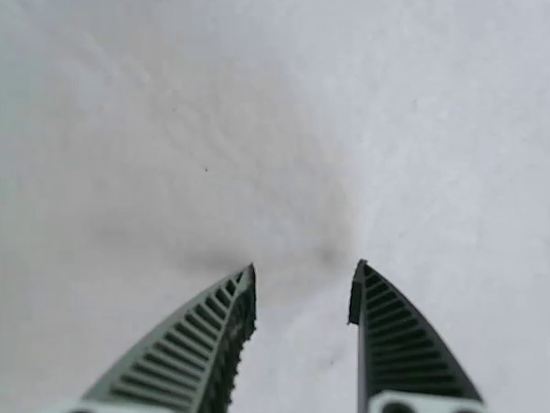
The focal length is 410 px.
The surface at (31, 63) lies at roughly 128 mm from the camera.
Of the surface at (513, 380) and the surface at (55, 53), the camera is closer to the surface at (55, 53).
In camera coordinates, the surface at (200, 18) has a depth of 128 mm.
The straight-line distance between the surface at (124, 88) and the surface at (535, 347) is 169 mm.
